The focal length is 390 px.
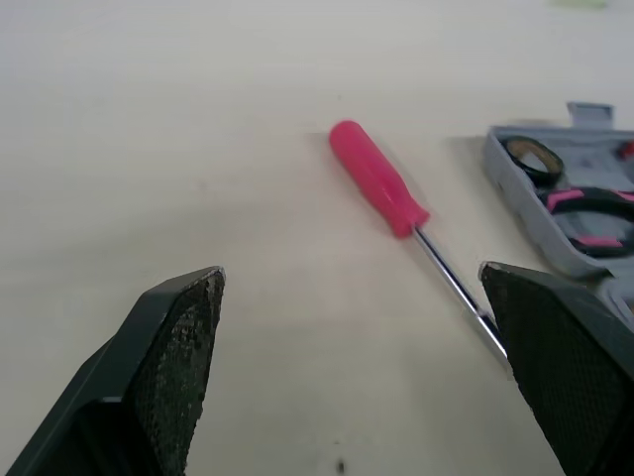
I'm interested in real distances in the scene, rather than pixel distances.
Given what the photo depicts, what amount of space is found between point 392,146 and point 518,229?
0.088 meters

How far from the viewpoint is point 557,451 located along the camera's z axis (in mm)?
71

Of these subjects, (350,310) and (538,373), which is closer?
(538,373)

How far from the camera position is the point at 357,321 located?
163 millimetres

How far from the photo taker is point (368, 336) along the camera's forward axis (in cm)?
15.9

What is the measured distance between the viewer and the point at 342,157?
0.736 ft

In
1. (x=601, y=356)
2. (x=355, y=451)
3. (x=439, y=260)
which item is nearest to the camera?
(x=601, y=356)

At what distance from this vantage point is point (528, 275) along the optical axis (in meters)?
0.086

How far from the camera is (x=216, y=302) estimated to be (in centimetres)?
9.8

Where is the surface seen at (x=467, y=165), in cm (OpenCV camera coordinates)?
(9.3, -4.7, 24.5)

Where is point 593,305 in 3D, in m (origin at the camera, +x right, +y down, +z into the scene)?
(0.049, 0.012, 0.069)

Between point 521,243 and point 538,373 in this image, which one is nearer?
point 538,373

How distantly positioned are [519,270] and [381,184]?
12.2cm

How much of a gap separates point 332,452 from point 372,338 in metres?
0.046

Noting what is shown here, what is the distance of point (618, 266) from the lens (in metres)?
0.191

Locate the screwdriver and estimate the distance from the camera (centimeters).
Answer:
[378,178], 20.9 centimeters

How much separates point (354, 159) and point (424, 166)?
0.048m

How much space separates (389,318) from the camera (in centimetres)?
16.8
